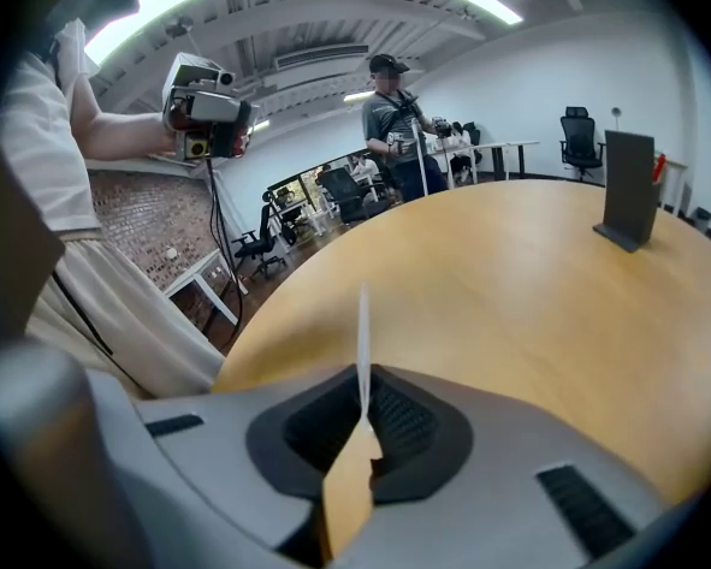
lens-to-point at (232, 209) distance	4.06m
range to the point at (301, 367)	0.19m
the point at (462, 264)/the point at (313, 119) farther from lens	The point at (313, 119)
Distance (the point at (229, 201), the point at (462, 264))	5.43m
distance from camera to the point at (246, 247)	2.52m
